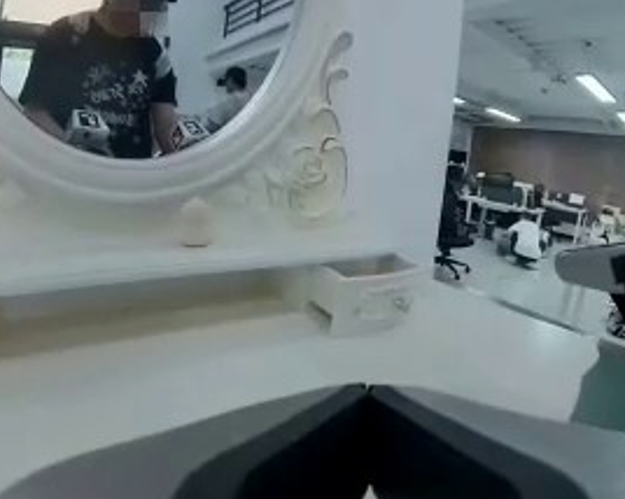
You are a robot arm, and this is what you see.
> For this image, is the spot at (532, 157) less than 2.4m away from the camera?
no
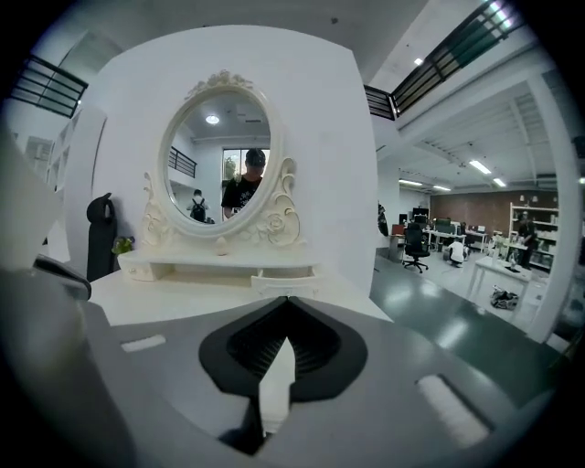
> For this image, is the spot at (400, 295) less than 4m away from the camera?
yes
